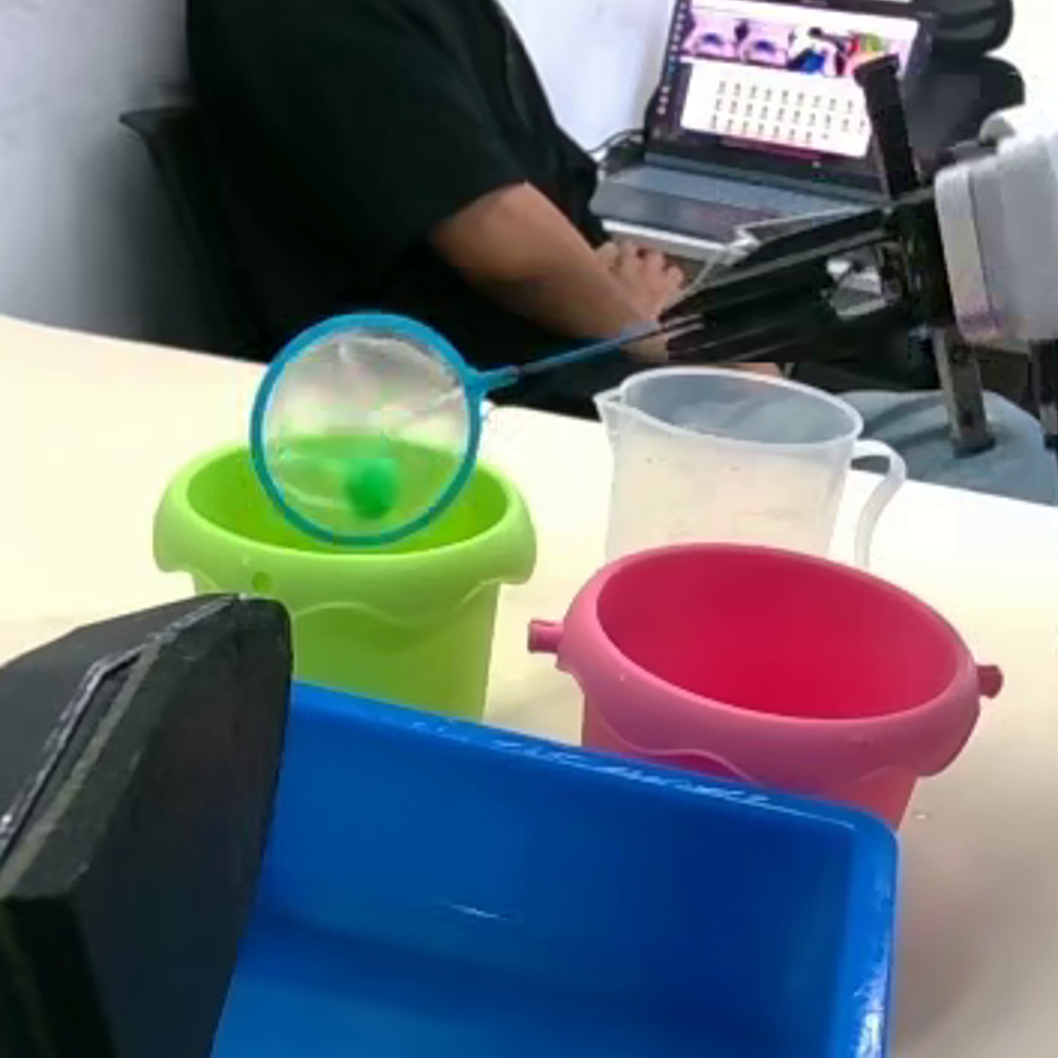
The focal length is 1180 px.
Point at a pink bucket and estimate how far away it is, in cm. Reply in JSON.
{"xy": [762, 666], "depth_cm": 36.9}
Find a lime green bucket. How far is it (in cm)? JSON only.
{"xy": [391, 621], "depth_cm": 33.2}
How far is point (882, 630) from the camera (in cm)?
34.4
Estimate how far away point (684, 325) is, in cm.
39.4
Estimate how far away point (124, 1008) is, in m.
0.065
